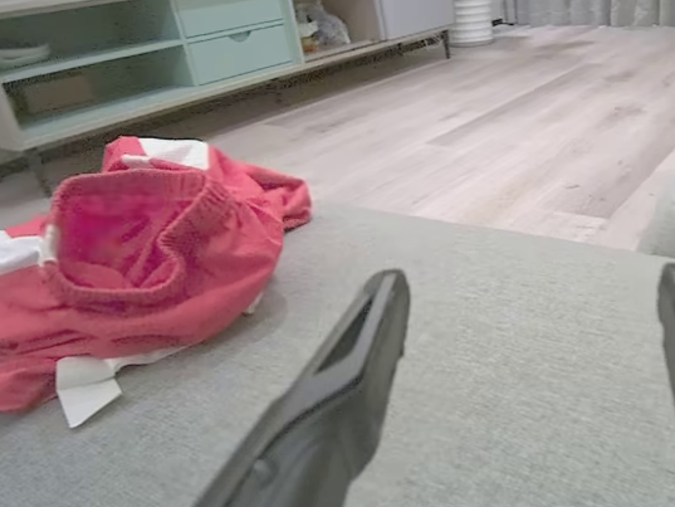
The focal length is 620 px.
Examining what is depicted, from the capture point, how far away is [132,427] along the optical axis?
327 millimetres

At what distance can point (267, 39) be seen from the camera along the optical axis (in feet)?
7.691

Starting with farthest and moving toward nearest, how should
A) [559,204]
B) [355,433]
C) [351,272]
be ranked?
[559,204]
[351,272]
[355,433]

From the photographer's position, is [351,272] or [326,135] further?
[326,135]

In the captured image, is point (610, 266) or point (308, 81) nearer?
point (610, 266)

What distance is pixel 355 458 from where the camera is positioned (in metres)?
0.085

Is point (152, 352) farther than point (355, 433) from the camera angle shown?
Yes

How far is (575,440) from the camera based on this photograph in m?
0.235

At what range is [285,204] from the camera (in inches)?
20.97

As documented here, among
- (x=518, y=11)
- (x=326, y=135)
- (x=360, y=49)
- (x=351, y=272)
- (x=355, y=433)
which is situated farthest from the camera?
(x=518, y=11)

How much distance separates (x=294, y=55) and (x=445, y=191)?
45.84 inches

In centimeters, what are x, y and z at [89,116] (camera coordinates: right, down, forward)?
(-69.2, -40.1, 206.1)

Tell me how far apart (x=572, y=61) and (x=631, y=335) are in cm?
271.3

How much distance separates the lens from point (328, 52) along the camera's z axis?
2616mm

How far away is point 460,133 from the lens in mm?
1924

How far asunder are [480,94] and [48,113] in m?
1.391

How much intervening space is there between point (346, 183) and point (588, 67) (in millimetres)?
1442

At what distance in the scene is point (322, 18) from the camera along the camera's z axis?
272.2cm

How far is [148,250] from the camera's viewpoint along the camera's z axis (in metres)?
0.366

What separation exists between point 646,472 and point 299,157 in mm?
1804

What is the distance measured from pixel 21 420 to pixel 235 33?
2.086 metres

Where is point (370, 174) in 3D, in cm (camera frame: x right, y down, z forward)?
(8.9, -21.5, 172.9)

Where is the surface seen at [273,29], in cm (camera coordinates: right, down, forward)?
(-21.9, -80.2, 235.6)
